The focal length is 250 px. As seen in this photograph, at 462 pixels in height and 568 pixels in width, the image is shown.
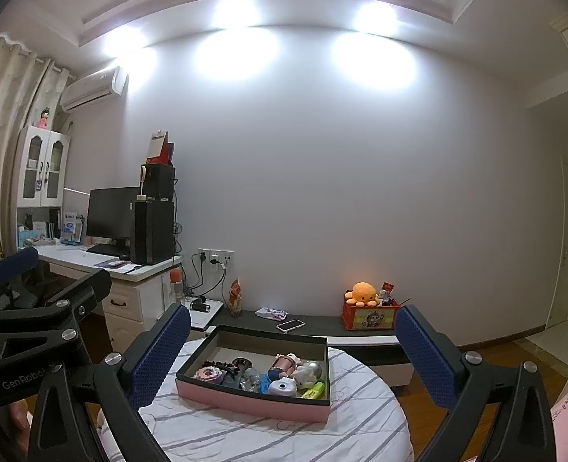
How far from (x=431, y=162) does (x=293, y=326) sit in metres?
1.428

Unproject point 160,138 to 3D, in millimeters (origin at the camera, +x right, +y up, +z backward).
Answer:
(-753, 567, -1284)

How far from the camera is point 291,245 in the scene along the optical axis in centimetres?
152.1

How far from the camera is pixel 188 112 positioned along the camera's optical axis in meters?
1.491

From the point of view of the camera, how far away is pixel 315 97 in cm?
144.5

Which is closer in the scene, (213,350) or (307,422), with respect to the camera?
(307,422)

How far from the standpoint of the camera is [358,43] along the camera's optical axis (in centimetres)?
139.8

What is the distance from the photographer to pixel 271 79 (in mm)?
1448

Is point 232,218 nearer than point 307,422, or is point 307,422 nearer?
point 307,422

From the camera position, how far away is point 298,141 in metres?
1.473

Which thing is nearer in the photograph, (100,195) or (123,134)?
(100,195)

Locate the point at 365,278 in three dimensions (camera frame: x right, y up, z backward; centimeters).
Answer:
(53.1, -30.6, -151.6)

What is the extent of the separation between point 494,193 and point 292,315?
6.074ft

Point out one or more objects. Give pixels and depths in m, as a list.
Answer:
- striped round bed (256, 442): 0.274 m

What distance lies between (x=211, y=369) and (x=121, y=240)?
4.862 ft

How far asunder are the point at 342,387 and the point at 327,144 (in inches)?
53.81

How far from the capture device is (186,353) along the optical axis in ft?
1.675

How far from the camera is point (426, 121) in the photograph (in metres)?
1.420
